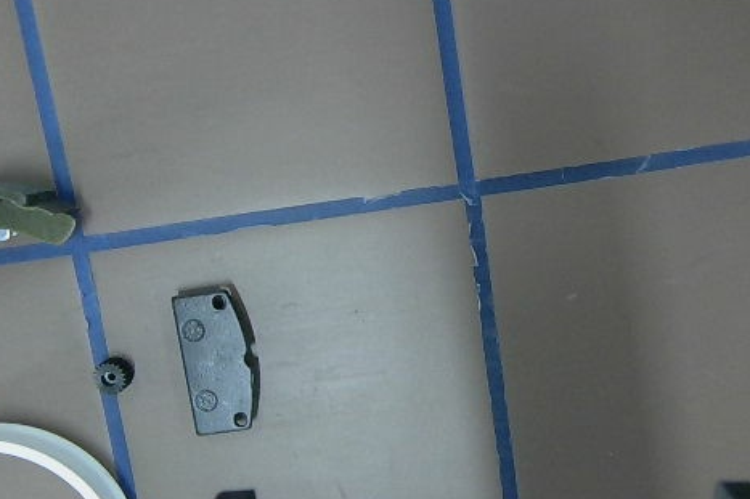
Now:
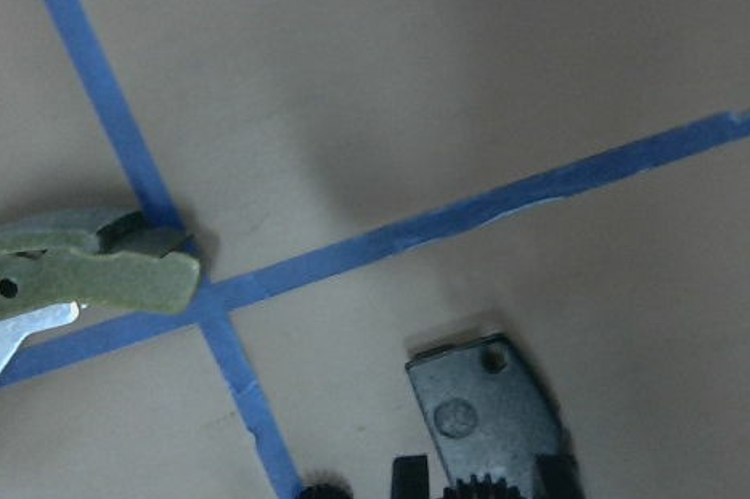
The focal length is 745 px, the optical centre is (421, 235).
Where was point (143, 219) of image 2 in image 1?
[55, 195]
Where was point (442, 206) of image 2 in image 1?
[209, 218]
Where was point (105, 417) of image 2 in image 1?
[11, 297]
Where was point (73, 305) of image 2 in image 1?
[7, 231]
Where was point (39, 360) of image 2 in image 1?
out of view
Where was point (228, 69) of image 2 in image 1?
[114, 129]
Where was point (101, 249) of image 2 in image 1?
[27, 204]
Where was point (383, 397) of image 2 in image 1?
[162, 314]
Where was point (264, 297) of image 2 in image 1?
[109, 248]
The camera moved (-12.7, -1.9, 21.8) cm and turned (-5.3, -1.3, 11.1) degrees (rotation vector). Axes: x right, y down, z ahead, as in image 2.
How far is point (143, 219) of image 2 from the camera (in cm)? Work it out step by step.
Same point in image 1: (55, 195)
Lens distortion: small
Corrected for the turn = (55, 195) rotated by (5.3, 1.3, -11.1) degrees = (66, 196)
Shift in x = 66 - 143 = -77 px
Pixels from centre = 66 - 421 = -355 px
Depth = (focal length * move right - pixels from centre * move ahead) / shift = (745 * (-12.7) - (-355) * 21.8) / (-77) = (-9461.5 - (-7739)) / (-77) = -1722.5 / (-77) = 22.4 cm
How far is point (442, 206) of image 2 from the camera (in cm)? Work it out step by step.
Same point in image 1: (209, 218)
Lens distortion: small
Corrected for the turn = (209, 218) rotated by (5.3, 1.3, -11.1) degrees = (220, 189)
Shift in x = 220 - 442 = -222 px
Pixels from centre = 220 - 421 = -201 px
Depth = (focal length * move right - pixels from centre * move ahead) / shift = (745 * (-12.7) - (-201) * 21.8) / (-222) = (-9461.5 - (-4381.8)) / (-222) = -5079.7 / (-222) = 22.9 cm
